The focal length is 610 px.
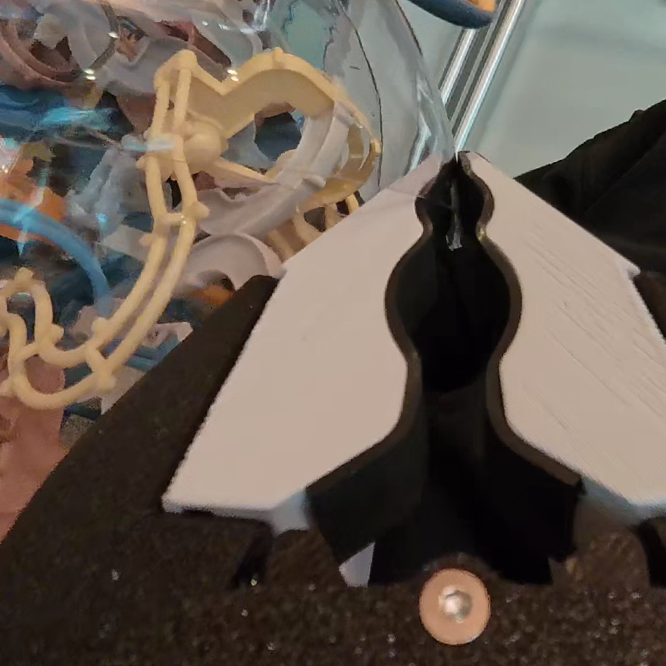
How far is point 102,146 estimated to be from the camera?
126 millimetres

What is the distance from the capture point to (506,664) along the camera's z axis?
0.05m

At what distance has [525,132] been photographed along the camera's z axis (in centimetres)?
280.2

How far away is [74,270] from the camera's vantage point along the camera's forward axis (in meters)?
0.14

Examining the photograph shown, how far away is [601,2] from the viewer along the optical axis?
8.339ft

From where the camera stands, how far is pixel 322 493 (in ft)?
0.23

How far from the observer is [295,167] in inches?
5.35

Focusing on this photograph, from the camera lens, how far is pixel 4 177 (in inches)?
4.68
